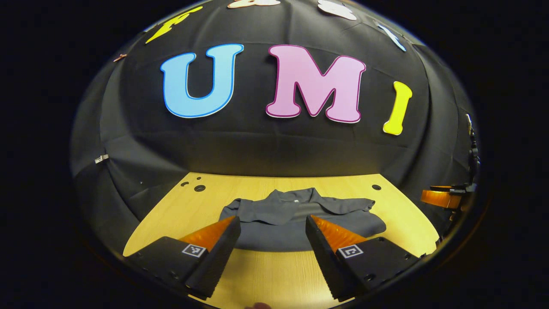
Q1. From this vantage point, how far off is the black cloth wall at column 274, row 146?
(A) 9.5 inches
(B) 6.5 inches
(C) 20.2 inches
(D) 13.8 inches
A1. C

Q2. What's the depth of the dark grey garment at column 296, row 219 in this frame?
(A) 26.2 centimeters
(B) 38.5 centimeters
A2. B

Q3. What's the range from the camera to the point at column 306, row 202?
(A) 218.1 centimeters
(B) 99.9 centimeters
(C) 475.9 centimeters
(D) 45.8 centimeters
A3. D

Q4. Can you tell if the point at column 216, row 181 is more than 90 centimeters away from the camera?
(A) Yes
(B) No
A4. B

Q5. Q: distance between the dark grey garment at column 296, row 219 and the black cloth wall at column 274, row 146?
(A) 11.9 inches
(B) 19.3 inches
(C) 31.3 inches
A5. A

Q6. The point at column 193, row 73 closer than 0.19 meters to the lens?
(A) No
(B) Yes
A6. A

